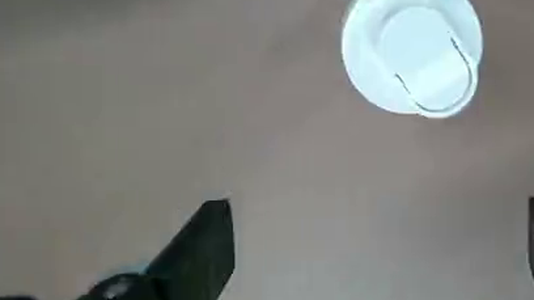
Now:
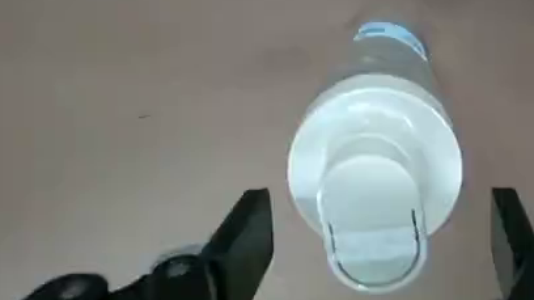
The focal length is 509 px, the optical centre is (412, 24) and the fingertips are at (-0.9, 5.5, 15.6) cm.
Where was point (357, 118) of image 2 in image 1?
[380, 8]
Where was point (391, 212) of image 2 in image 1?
[436, 45]
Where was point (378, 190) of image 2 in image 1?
[420, 32]
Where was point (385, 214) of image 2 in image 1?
[432, 48]
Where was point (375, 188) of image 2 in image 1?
[417, 32]
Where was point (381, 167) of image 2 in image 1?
[414, 14]
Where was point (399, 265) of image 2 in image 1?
[459, 86]
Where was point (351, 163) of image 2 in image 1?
[391, 21]
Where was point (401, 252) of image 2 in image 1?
[457, 74]
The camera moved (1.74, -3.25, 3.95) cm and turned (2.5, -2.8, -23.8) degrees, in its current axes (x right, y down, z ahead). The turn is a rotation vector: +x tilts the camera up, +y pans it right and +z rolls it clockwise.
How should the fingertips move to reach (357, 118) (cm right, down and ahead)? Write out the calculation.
Match in image 1: (380, 8)
Lens distortion: small
With the camera's turn undone = (380, 8) rotated by (-2.5, 2.8, 23.8) degrees = (409, 23)
Parallax in y = 23 − 118 = -95 px
Pixels from centre = 23 − 24 = -1 px
Depth = (focal length × move down − pixels from centre × move ahead) ÷ parallax = (509 × (-3.25) − (-1) × 3.95) ÷ (-95) = (-1654.25 − (-3.95)) ÷ (-95) = -1650.3 ÷ (-95) = 17.4 cm
Right of the camera = (x − centre x) × depth ÷ focal length = (357 − 412) × 17.4 ÷ 509 = -1.9 cm
Down from the camera = (y − centre y) × depth ÷ focal length = (118 − 24) × 17.4 ÷ 509 = 3.2 cm
From the fingertips = (right, down, depth) − fingertips = (-1.9, 3.2, 17.4) − (-0.9, 5.5, 15.6) = (-1.0, -2.3, 1.8) cm
Would closing now pinch that exact spot? no
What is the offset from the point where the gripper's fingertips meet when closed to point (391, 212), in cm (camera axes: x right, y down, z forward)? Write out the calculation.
Match in image 1: (436, 45)
Lens distortion: small
With the camera's turn undone = (436, 45) rotated by (-2.5, 2.8, 23.8) degrees = (445, 80)
Parallax in y = 80 − 212 = -132 px
Pixels from centre = 80 − 24 = 56 px
Depth = (focal length × move down − pixels from centre × move ahead) ÷ parallax = (509 × (-3.25) − 56 × 3.95) ÷ (-132) = (-1654.25 − 221.2) ÷ (-132) = -1875.45 ÷ (-132) = 14.2 cm
Right of the camera = (x − centre x) × depth ÷ focal length = (391 − 412) × 14.2 ÷ 509 = -0.6 cm
Down from the camera = (y − centre y) × depth ÷ focal length = (212 − 24) × 14.2 ÷ 509 = 5.2 cm
From the fingertips = (right, down, depth) − fingertips = (-0.6, 5.2, 14.2) − (-0.9, 5.5, 15.6) = (0.3, -0.3, -1.4) cm
Would closing now pinch that exact spot? yes
